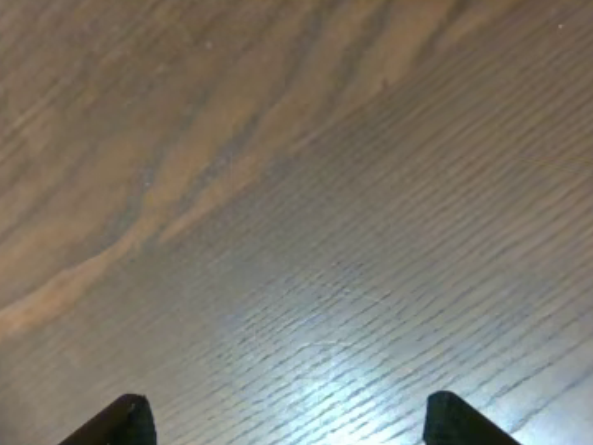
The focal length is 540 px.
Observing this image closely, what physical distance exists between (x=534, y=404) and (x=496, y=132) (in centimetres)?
12.6

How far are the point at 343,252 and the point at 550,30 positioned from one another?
12.6cm

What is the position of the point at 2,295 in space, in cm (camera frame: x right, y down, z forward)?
(-15.4, 3.8, 27.3)

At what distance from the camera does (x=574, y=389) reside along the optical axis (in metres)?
0.24

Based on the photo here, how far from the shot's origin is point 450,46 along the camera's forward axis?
0.23 metres

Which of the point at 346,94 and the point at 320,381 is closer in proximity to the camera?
the point at 346,94

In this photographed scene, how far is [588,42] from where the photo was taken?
22.1 centimetres

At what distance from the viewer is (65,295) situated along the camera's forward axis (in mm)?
268

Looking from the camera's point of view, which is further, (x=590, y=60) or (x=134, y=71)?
(x=134, y=71)

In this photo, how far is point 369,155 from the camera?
238mm

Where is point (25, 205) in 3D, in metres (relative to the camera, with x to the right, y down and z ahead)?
(-0.136, -0.009, 0.263)

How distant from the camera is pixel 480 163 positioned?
0.23m

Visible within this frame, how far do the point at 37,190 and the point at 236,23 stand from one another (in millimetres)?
127

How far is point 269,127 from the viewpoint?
0.24 metres

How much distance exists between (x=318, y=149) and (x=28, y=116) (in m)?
0.14

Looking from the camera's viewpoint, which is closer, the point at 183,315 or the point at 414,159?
the point at 414,159

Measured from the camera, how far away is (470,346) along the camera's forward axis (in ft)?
0.81

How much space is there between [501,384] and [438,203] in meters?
0.09

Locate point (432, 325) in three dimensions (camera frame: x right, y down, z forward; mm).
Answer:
(62, 48, 247)

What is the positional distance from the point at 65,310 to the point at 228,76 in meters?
0.14

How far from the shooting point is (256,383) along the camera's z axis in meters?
0.26
